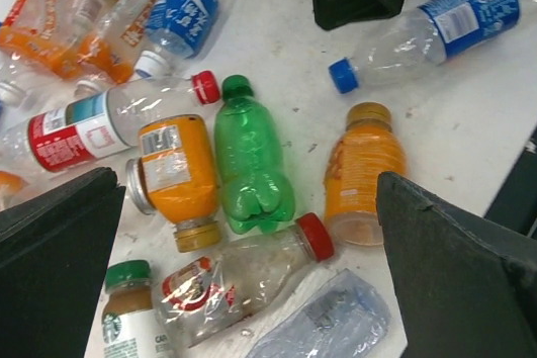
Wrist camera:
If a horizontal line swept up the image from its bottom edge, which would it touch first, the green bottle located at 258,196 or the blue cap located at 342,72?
the green bottle
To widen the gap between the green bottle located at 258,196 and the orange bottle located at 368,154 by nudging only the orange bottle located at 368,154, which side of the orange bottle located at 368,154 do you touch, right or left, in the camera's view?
left
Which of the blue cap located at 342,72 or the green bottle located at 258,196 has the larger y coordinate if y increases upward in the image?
the blue cap
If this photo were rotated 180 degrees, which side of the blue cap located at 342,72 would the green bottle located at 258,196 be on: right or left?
right
